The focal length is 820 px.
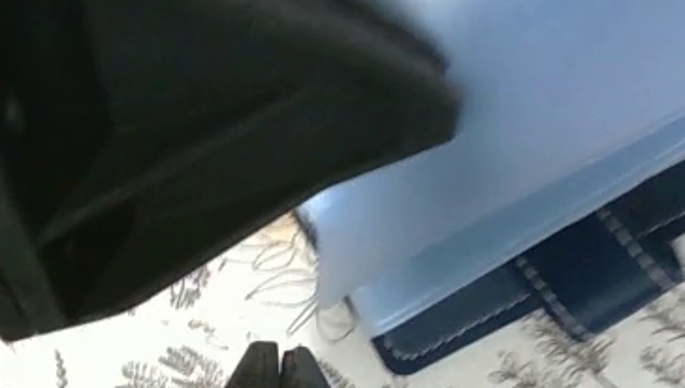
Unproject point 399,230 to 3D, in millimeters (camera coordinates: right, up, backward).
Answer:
(10, -7, -152)

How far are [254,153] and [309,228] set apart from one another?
0.042m

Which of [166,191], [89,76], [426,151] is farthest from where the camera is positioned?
[426,151]

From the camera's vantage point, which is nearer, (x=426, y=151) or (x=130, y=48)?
(x=130, y=48)

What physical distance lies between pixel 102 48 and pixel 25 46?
1.1cm

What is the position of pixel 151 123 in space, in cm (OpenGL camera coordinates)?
(-2.8, 1.0, -11.7)

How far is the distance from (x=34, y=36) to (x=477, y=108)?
0.080 m

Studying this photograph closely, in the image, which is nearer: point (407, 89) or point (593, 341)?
point (407, 89)

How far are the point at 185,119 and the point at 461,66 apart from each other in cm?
5.6

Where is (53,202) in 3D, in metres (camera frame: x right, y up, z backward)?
(-0.039, -0.001, -0.108)

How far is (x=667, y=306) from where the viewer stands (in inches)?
6.18

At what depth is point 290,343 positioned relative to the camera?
0.600ft

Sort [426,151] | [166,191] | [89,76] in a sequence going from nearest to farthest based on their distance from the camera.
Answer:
[89,76], [166,191], [426,151]

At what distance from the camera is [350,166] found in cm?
14.5

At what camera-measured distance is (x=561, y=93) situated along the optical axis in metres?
0.143

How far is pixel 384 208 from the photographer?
0.154 m

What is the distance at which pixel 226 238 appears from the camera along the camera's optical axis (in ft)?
0.444

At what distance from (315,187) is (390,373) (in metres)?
0.054

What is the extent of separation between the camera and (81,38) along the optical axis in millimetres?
104

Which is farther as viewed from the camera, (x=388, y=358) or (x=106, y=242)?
(x=388, y=358)

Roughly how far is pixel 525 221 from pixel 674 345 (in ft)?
0.141

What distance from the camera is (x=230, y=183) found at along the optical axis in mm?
135

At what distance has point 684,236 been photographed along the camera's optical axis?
0.507 ft
